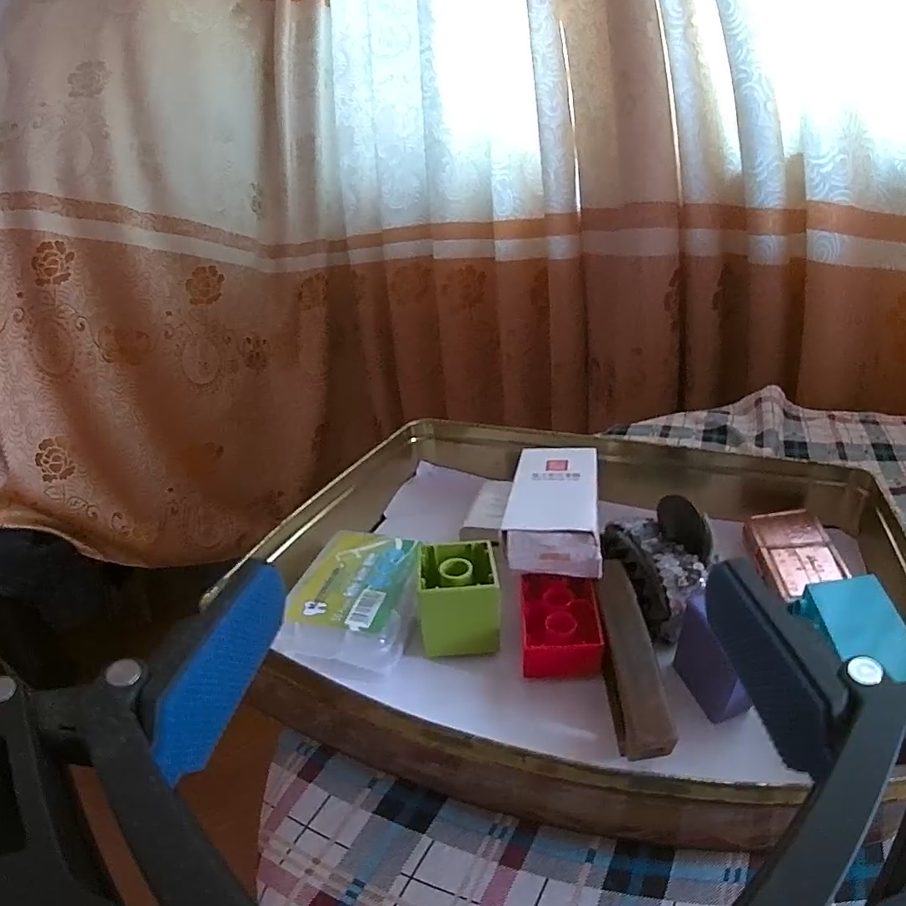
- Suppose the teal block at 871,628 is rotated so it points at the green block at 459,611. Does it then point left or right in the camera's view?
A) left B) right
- A) left
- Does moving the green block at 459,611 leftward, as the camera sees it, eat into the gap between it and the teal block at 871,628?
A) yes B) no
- B) no
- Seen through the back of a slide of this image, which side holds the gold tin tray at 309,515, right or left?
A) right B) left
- A) right
